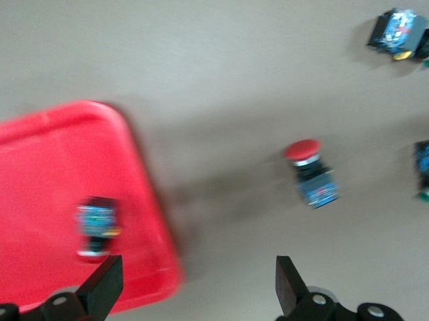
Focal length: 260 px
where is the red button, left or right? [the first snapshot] right
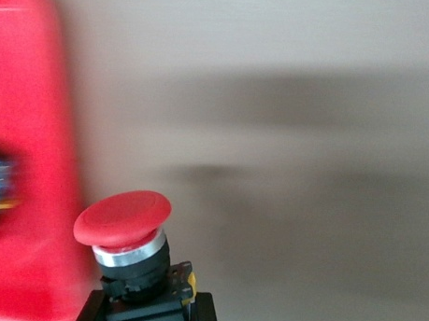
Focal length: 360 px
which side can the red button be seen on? left
